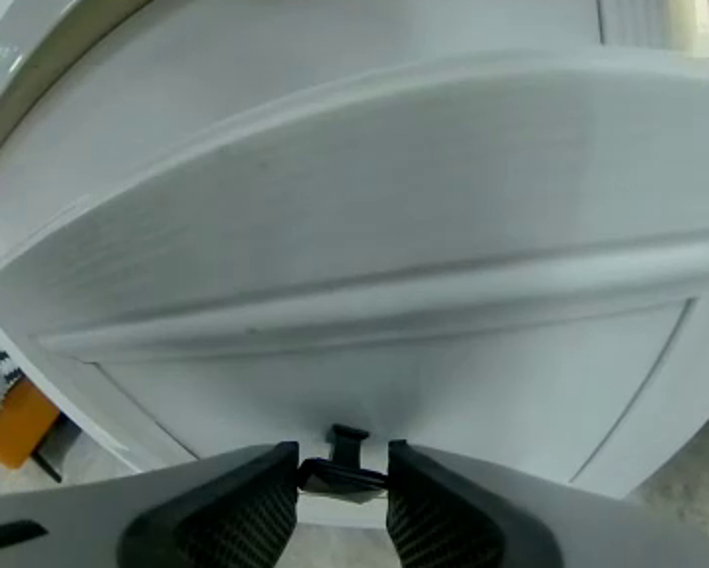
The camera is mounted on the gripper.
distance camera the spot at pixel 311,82 From the lens, the spot at pixel 311,82 is about 140 mm away.
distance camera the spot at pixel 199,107 From the lens, the spot at pixel 199,107 is about 151 mm away.
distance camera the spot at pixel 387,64 From the lens, the spot at pixel 387,64 is about 132 mm away.
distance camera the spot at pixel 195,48 From the lens, the spot at pixel 195,48 is about 130 mm away.
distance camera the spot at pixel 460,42 From the lens, the spot at pixel 460,42 is about 120 mm away.
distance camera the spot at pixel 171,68 From the lens, the spot at pixel 171,68 is about 136 mm away.
